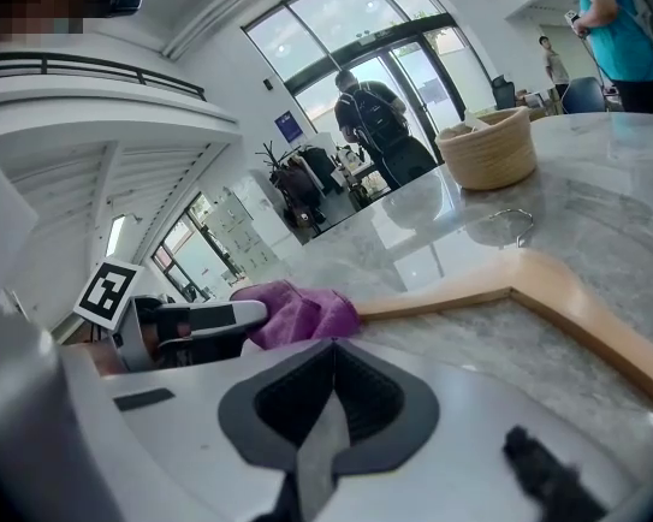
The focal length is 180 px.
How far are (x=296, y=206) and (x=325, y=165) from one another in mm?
786

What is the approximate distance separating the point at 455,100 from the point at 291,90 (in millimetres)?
2750

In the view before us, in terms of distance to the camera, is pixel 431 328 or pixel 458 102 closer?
pixel 431 328

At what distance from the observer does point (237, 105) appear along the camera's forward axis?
221.0cm

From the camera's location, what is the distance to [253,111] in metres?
2.26

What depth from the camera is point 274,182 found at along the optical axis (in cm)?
214.5

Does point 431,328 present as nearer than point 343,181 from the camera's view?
Yes

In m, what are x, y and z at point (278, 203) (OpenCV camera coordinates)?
(-0.750, -0.877, 2.679)

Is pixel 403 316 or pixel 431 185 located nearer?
pixel 403 316

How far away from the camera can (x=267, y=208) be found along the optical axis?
8.458 ft

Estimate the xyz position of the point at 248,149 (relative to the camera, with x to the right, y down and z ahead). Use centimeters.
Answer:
(-130.7, -180.7, 255.3)

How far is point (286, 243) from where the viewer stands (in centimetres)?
278.9

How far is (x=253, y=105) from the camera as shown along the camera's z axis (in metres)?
2.21

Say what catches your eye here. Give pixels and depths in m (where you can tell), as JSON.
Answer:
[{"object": "basket", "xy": [488, 149], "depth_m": 0.158}, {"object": "cloth", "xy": [302, 312]}, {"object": "table", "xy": [631, 226]}]

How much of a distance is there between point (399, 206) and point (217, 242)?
4.45m

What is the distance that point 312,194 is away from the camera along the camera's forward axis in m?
2.29

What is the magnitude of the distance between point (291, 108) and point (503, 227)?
3.17 m

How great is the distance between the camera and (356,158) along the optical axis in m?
2.30
